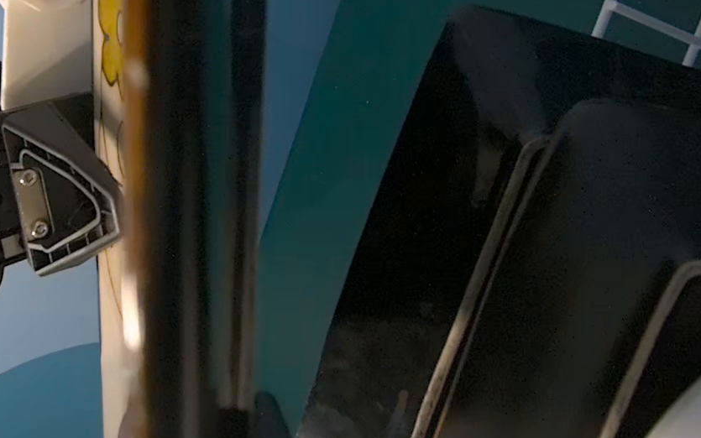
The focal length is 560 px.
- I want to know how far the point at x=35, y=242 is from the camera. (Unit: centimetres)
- Approximately 23.0 cm.
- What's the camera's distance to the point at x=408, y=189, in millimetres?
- 227 mm, roughly.
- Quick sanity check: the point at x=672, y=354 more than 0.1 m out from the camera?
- yes
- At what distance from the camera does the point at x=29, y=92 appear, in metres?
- About 0.222 m.
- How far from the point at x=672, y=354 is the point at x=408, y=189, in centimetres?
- About 8.5 cm apart.
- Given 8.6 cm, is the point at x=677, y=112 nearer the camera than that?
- no
